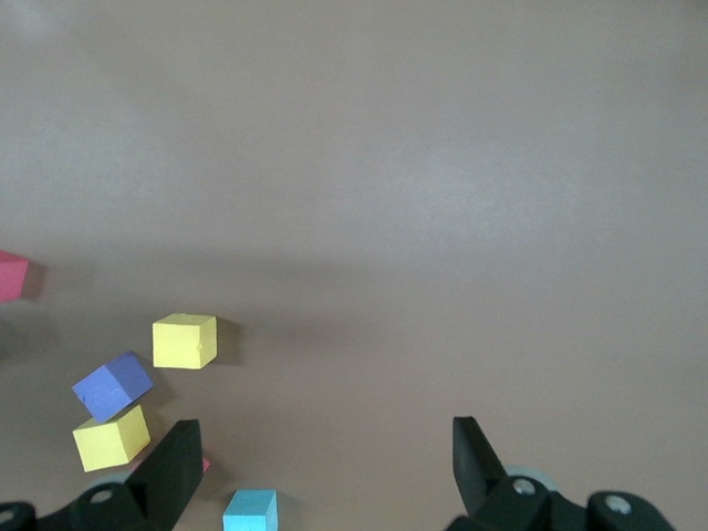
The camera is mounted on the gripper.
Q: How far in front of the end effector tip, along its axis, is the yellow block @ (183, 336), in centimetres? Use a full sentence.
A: Moving straight along its axis, the tool tip reaches the level of the yellow block @ (183, 336) after 37.8 centimetres.
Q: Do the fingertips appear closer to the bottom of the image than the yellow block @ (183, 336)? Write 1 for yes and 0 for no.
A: 1.
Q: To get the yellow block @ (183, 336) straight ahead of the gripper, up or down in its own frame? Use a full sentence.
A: In the end effector's frame, the vertical direction toward the yellow block @ (183, 336) is down.
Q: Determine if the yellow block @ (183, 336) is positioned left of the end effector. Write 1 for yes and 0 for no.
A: 1
